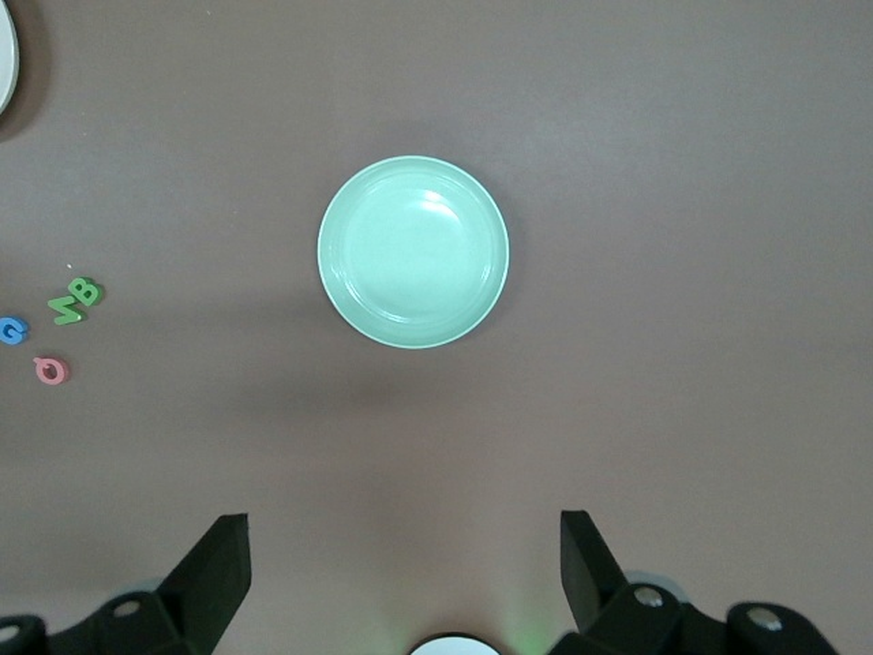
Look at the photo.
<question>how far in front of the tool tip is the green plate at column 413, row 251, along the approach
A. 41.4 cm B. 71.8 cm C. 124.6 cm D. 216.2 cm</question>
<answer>A. 41.4 cm</answer>
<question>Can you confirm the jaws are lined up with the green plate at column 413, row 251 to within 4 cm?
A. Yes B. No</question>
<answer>B. No</answer>
